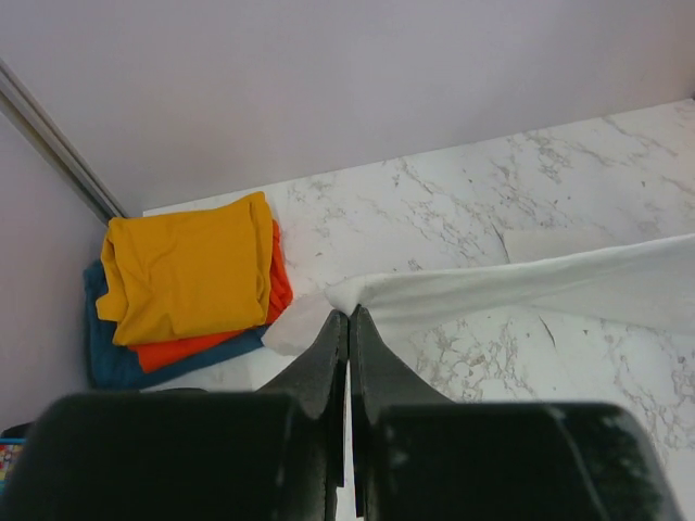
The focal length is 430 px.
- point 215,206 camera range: 754 millimeters
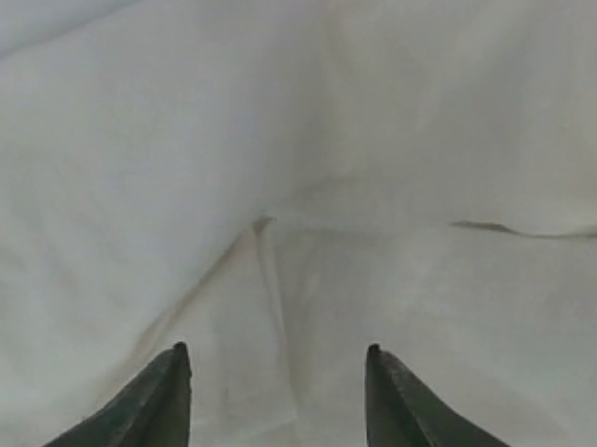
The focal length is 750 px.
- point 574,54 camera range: 181 millimeters
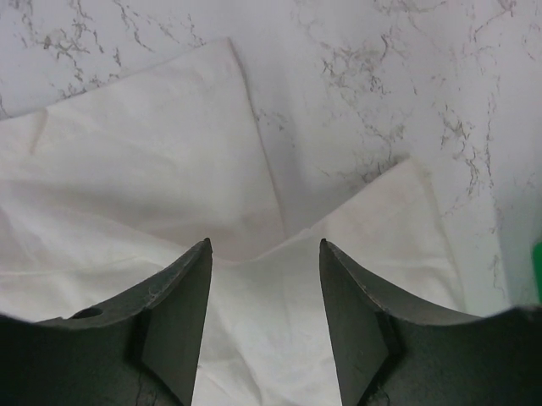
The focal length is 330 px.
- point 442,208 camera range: 201 millimeters
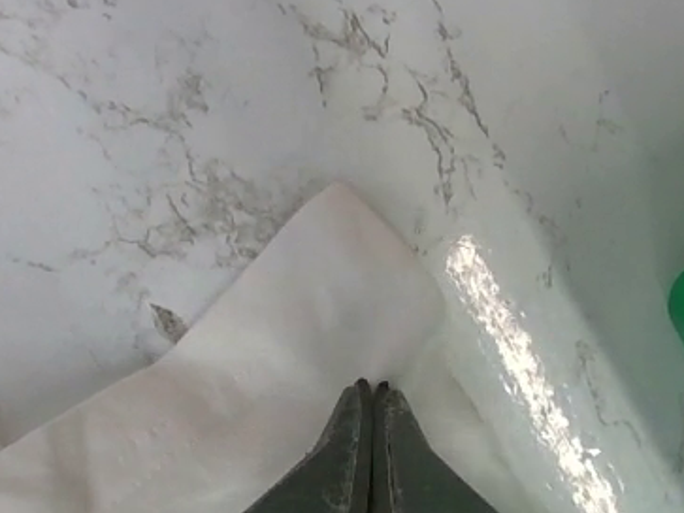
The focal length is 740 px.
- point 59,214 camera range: 161 millimeters
